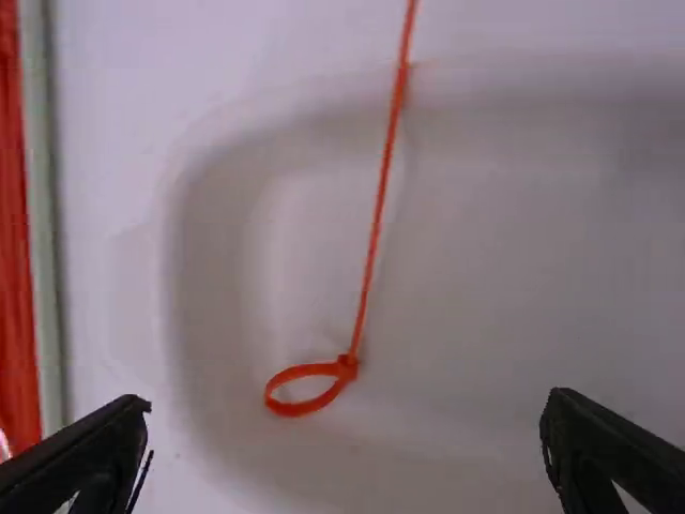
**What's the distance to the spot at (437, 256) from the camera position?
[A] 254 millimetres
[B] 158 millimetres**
B

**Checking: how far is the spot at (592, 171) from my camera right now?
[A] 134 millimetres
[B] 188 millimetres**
A

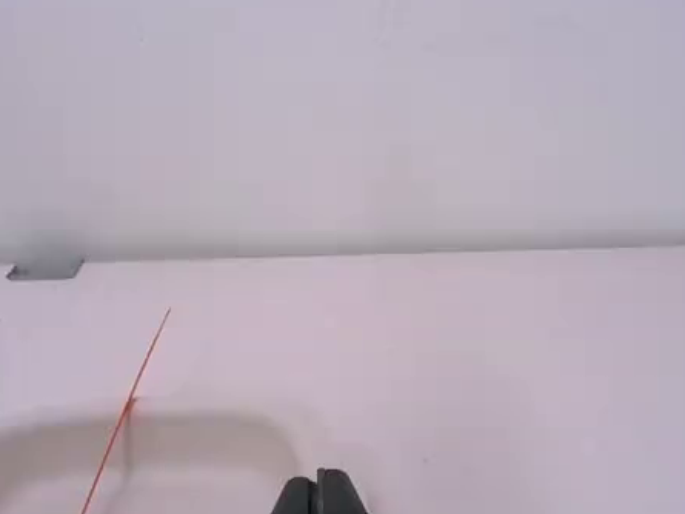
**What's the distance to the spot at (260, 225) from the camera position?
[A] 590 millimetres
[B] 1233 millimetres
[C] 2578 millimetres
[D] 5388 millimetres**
A

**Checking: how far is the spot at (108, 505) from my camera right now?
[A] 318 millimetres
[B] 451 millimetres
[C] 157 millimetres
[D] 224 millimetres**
A

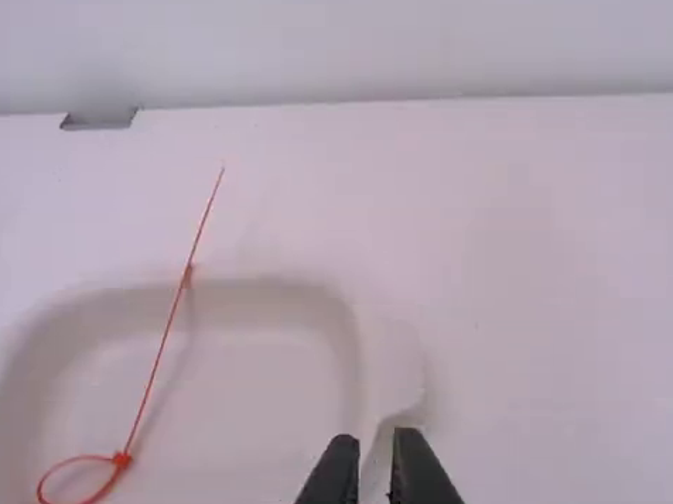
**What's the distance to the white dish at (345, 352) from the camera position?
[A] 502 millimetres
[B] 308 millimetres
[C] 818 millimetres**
B

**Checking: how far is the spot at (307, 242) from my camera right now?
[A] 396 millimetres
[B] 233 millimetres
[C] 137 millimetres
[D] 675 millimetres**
A

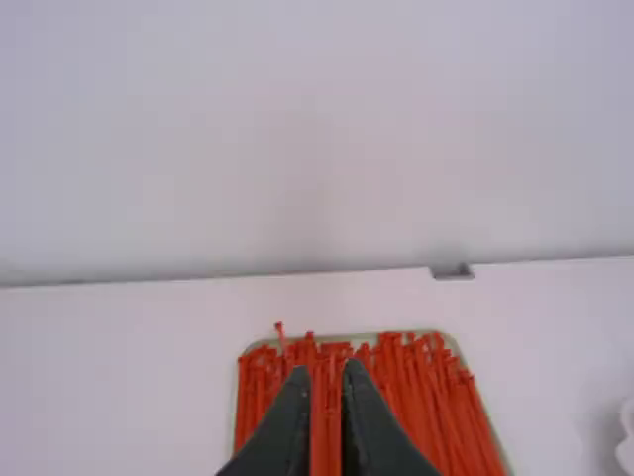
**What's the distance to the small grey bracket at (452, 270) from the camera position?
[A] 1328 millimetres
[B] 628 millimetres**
B

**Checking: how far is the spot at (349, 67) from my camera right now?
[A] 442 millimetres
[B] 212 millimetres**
A

